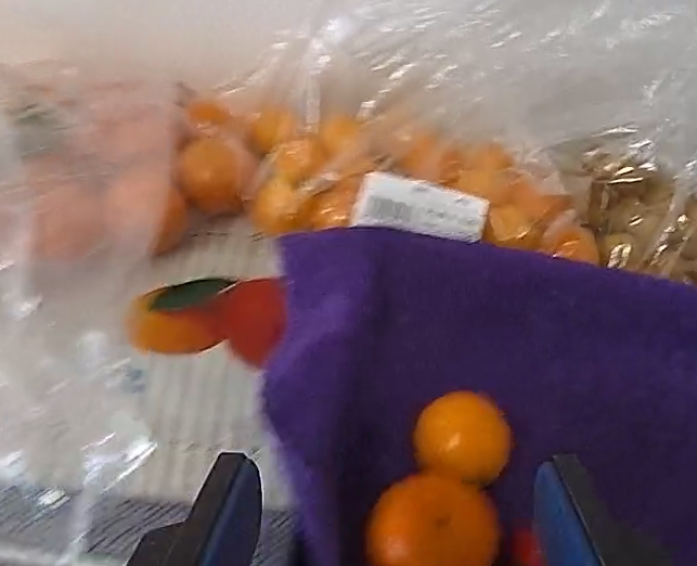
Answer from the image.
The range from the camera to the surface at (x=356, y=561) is 0.190 m.
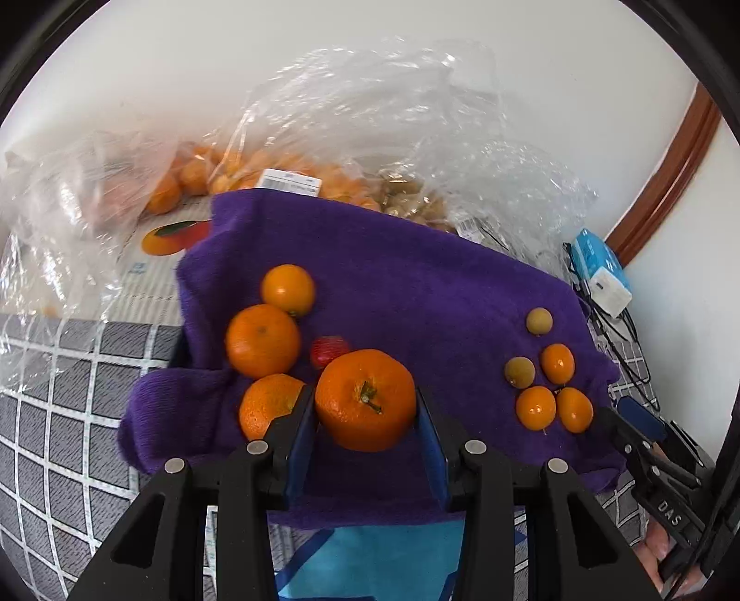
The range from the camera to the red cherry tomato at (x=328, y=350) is 0.153 m.
